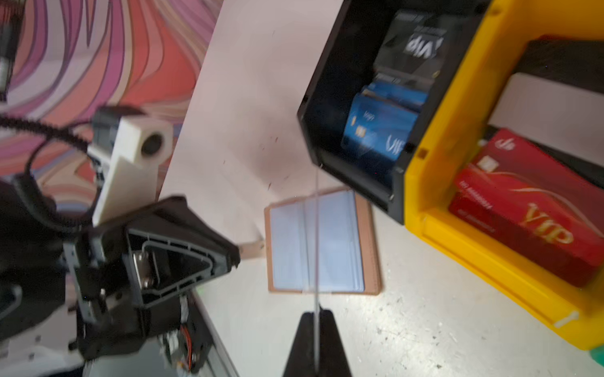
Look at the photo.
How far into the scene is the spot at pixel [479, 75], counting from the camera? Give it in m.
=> 0.159 m.
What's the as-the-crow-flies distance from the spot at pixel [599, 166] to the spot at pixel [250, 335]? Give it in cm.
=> 40.0 cm.
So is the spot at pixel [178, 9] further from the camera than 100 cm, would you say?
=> No.
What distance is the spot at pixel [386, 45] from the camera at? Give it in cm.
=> 25.8 cm.
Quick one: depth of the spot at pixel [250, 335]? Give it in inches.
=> 15.3 in.
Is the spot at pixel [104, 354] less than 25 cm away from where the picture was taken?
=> No.
